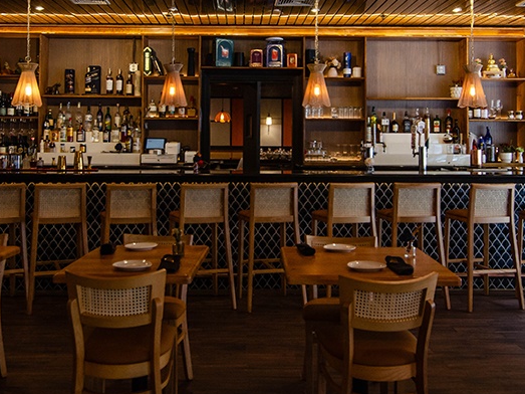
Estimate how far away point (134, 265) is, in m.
3.035
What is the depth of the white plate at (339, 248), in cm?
354.3
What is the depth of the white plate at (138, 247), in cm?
359.4
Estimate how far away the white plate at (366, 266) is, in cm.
305.9
